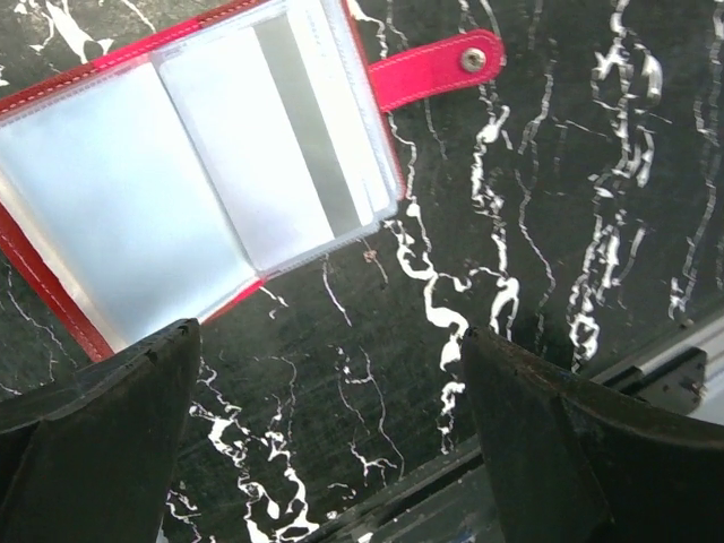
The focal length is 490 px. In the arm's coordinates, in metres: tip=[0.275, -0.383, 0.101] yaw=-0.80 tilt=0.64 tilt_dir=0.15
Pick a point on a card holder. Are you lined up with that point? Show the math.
Card holder: at (187, 169)
Where the gripper would land, going straight down: (270, 268)
Offset right in the image ≈ -0.030 m
Offset up in the image ≈ 0.043 m
Image right, in the arm's axes = (cos(yaw), sin(yaw)) = (cos(-0.80), sin(-0.80)) = (0.697, -0.717)
Image up, in the arm's axes = (-sin(yaw), cos(yaw)) = (0.717, 0.697)
Move = offset right · image right + offset up · image up = -0.030 · (0.697, -0.717) + 0.043 · (0.717, 0.697) = (0.010, 0.051) m
New position = tip + move = (0.275, -0.383) + (0.010, 0.051) = (0.285, -0.332) m
Distance to move = √(0.010² + 0.051²) = 0.052 m
Lined up (within 0.02 m)? 0.052 ≥ 0.02, so no
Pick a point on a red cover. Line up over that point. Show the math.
Red cover: at (423, 72)
Where the gripper would land, going straight down: (270, 268)
Offset right in the image ≈ 0.076 m
Offset up in the image ≈ 0.077 m
Image right, in the arm's axes = (cos(yaw), sin(yaw)) = (cos(-0.80), sin(-0.80)) = (0.697, -0.717)
Image up, in the arm's axes = (-sin(yaw), cos(yaw)) = (0.717, 0.697)
Move = offset right · image right + offset up · image up = 0.076 · (0.697, -0.717) + 0.077 · (0.717, 0.697) = (0.108, -0.001) m
New position = tip + move = (0.275, -0.383) + (0.108, -0.001) = (0.383, -0.384) m
Distance to move = √(0.108² + (-0.001)²) = 0.108 m
Already lined up (within 0.02 m)? 0.108 ≥ 0.02, so no
